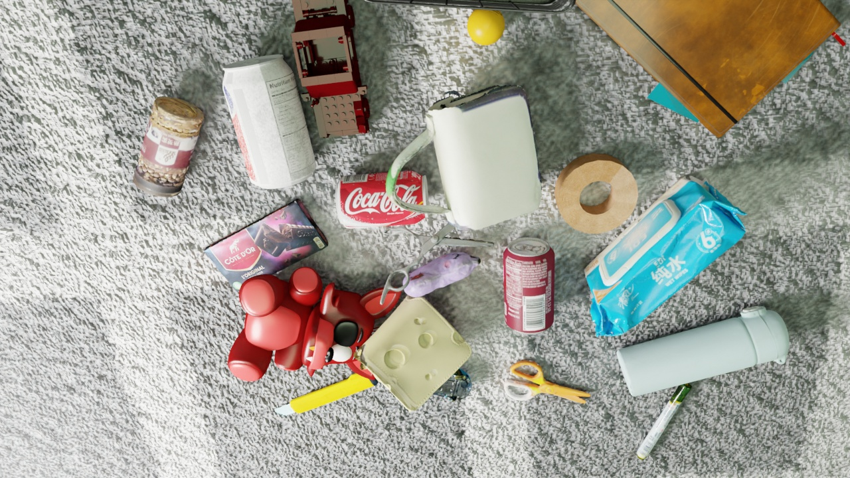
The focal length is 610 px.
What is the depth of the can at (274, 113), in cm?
68.7
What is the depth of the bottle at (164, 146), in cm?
71.6
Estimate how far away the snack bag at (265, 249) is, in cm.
79.1
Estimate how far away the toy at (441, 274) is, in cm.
76.7
